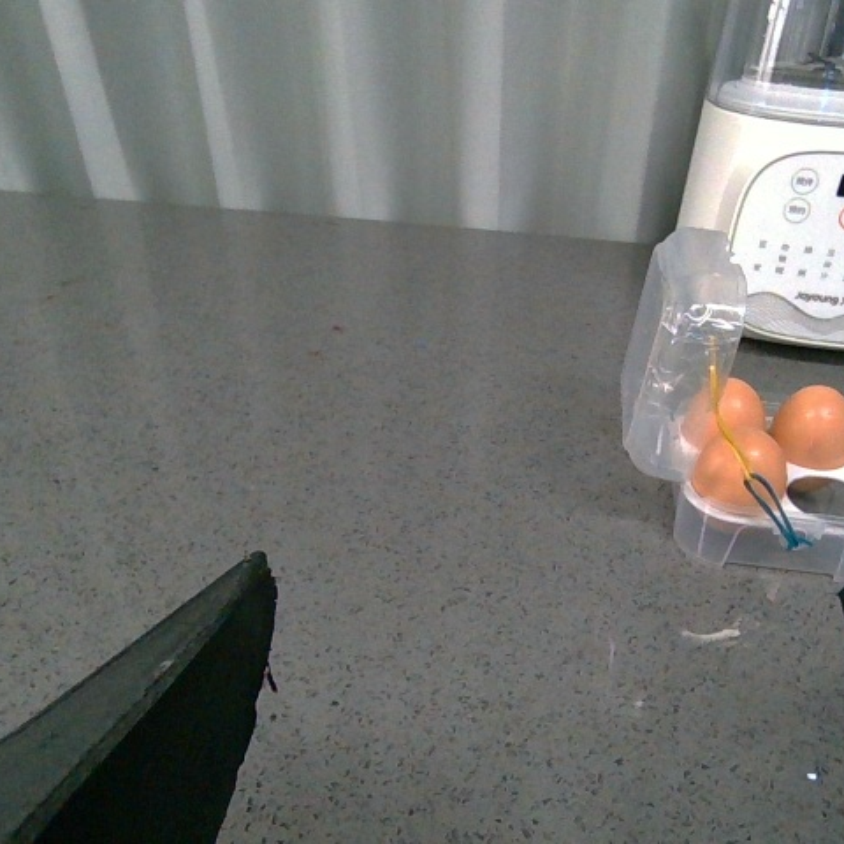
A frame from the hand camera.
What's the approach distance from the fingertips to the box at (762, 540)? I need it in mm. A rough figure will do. Close to 178 millimeters.
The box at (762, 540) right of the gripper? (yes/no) yes
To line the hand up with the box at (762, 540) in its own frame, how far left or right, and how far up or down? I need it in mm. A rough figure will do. Move the gripper 114 millimeters to the right and 136 millimeters down.
